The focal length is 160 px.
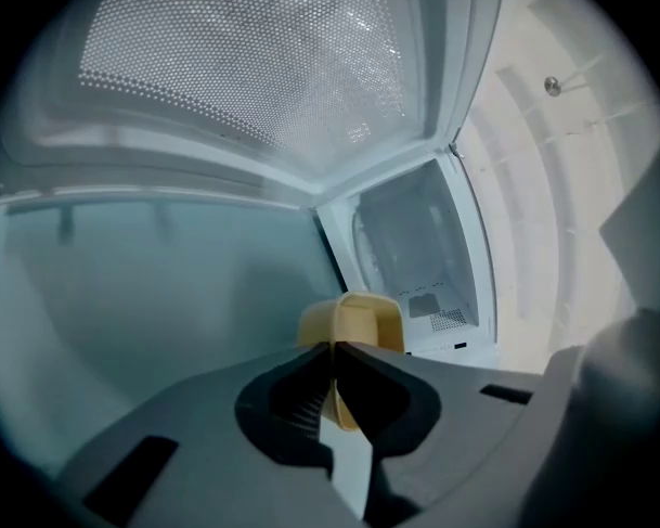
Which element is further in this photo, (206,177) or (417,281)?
(417,281)

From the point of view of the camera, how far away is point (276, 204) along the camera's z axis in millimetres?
199

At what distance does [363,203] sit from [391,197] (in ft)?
0.314

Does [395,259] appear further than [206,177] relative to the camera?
Yes

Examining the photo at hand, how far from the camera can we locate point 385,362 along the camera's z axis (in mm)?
71

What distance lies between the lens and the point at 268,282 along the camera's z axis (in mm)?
177

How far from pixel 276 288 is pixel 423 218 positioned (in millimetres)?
430

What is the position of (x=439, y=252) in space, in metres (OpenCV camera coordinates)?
(0.311, -0.034, 0.416)

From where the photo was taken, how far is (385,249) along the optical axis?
479 millimetres

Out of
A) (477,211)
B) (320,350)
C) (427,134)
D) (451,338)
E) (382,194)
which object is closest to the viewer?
(320,350)

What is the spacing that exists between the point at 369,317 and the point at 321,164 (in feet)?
0.647

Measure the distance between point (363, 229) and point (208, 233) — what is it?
0.333 m

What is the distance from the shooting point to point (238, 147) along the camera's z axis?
9.9cm

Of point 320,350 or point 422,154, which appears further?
point 422,154

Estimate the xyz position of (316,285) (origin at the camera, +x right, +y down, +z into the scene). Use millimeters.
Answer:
(-20, 34, 254)

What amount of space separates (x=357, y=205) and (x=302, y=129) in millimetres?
284

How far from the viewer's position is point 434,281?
17.22 inches

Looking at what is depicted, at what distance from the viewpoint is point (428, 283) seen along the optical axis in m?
0.443

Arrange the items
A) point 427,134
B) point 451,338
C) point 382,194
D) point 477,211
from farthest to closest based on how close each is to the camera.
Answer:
point 382,194 → point 451,338 → point 477,211 → point 427,134

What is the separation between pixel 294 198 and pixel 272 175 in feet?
0.209

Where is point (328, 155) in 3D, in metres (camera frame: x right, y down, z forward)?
(-0.001, -0.117, 0.158)

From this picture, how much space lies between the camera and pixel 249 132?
0.091 meters

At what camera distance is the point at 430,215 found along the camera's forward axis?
0.404m
